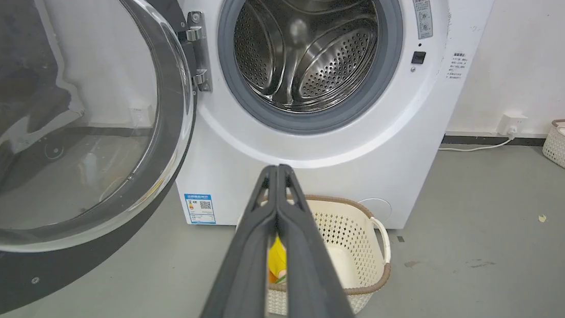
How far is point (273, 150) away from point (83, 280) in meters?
0.556

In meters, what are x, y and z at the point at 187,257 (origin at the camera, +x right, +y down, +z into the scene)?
(-0.247, 0.255, 0.648)

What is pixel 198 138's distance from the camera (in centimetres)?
54.6

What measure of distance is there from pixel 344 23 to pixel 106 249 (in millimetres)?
817

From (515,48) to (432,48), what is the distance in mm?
818

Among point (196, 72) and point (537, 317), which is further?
point (537, 317)

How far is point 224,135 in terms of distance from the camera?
55.0 centimetres

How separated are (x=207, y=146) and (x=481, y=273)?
29.45 inches

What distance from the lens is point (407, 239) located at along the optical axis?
2.325ft

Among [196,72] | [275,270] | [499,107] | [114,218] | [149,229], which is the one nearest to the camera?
[114,218]

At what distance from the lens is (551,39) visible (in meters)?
0.896

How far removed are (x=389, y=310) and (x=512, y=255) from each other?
0.419m

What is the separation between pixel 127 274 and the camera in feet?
1.987

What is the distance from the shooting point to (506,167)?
1.003m

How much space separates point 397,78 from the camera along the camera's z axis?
1.595ft

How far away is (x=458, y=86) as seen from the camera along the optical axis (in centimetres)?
47.0

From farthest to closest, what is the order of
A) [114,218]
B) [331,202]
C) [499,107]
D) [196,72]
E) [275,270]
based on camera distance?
1. [499,107]
2. [331,202]
3. [275,270]
4. [196,72]
5. [114,218]

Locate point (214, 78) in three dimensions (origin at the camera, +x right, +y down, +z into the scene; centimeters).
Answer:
(-13.5, -15.8, 49.3)

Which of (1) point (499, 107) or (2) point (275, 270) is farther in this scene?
(1) point (499, 107)

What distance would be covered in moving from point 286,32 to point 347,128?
1.405 feet

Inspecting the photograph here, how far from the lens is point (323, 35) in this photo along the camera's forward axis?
2.585ft

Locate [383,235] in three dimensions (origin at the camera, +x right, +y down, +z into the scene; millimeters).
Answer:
(202, 154, 502)

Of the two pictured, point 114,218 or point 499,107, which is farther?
point 499,107
